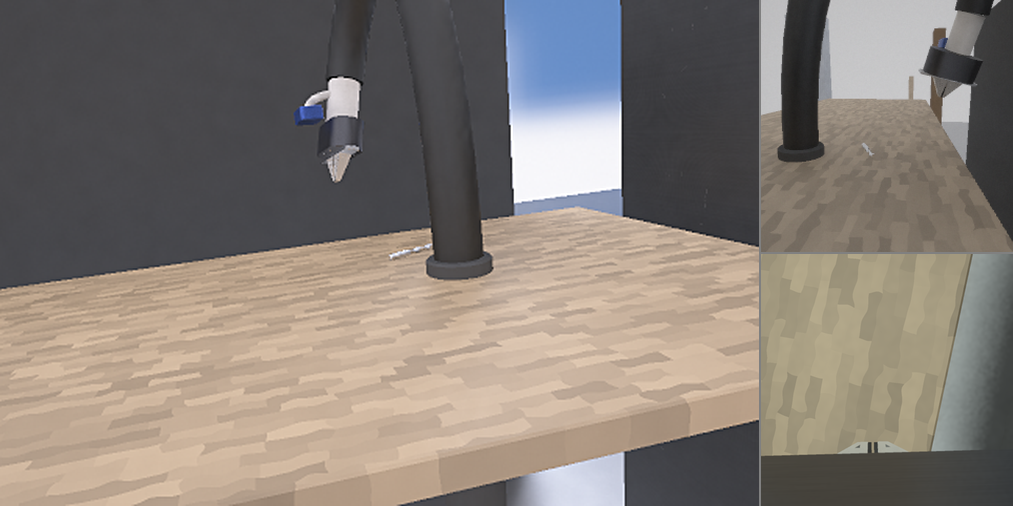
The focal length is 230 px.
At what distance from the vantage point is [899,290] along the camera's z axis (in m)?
0.217

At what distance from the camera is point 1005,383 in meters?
0.895

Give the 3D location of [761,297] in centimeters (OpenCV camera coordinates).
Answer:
(-13.7, -9.0, 24.0)

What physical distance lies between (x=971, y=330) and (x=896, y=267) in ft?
2.550

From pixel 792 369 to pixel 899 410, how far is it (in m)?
0.119

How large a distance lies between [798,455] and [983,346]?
96.2 centimetres

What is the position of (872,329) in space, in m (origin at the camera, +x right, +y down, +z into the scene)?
(-0.014, -0.049, 0.220)

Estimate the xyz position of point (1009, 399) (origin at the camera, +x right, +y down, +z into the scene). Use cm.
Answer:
(46.8, 7.6, 89.1)

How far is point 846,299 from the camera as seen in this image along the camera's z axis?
8.86 inches

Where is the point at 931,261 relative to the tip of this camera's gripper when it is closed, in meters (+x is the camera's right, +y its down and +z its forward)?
(0.048, -0.143, 0.111)

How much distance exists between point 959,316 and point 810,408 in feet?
0.553

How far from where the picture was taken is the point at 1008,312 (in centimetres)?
90.0

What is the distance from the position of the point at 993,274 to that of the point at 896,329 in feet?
2.907

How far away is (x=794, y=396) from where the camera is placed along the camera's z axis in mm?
231

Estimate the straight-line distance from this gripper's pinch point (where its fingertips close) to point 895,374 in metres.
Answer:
0.120

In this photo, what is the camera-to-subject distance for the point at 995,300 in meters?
0.908

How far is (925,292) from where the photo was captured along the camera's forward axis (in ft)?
0.701

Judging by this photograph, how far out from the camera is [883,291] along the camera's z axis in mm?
220

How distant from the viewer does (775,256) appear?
0.239 meters

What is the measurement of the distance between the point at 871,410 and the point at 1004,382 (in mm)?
822
